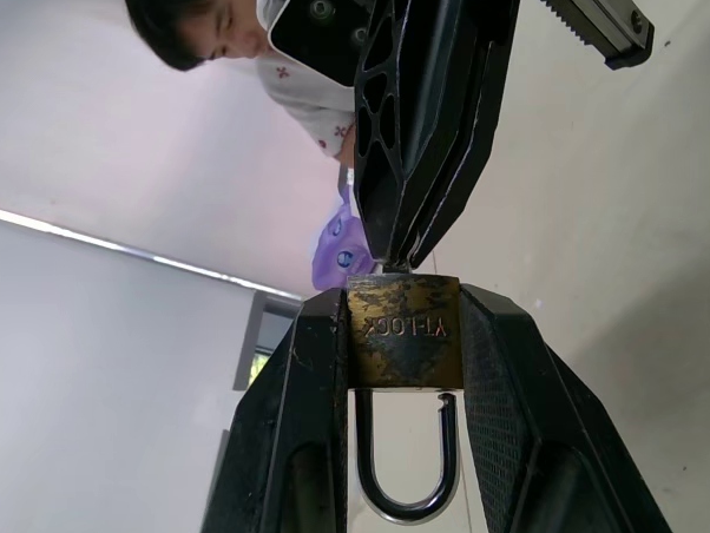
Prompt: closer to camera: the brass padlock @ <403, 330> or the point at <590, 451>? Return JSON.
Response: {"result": "point at <590, 451>"}

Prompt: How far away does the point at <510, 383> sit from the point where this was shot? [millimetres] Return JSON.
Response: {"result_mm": 64}

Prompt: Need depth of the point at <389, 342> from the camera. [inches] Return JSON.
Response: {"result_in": 3.6}

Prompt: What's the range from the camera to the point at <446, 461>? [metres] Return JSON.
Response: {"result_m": 0.098}

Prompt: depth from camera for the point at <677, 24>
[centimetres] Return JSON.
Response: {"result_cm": 21.7}

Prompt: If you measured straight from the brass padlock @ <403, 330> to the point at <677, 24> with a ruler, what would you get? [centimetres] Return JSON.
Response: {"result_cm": 22.9}

